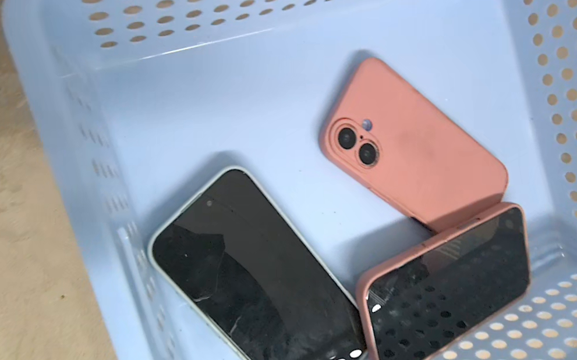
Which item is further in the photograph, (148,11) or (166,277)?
(166,277)

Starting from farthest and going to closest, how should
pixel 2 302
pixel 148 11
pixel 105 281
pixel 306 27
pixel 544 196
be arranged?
pixel 544 196, pixel 306 27, pixel 2 302, pixel 148 11, pixel 105 281

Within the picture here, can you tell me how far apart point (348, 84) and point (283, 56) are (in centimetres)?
4.6

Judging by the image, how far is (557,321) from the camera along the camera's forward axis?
9.78 inches

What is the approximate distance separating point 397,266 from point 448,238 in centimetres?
4.4

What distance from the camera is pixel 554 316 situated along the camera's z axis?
252 millimetres

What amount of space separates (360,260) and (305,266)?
4.3 cm

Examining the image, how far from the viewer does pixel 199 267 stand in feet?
0.73

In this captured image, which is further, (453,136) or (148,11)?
(453,136)

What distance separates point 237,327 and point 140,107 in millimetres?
130

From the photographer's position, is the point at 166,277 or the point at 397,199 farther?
the point at 397,199

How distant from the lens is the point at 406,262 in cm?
25.0

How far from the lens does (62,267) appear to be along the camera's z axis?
0.21 metres

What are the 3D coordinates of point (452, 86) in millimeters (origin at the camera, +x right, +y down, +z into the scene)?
(123, -66, 288)

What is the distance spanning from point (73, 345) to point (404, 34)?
0.905 feet

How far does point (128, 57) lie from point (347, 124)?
13.3 cm

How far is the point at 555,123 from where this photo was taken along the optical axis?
0.29 meters

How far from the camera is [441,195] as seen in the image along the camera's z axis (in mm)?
273

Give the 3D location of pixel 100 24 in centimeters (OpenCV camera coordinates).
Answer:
(-8.4, -6.5, 18.1)

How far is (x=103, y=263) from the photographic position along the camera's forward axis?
150 mm

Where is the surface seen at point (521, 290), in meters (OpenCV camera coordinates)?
(0.175, 0.077, 0.282)

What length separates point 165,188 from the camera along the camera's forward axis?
0.23 metres

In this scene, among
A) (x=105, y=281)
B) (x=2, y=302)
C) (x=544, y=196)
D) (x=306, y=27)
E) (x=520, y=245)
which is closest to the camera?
(x=105, y=281)
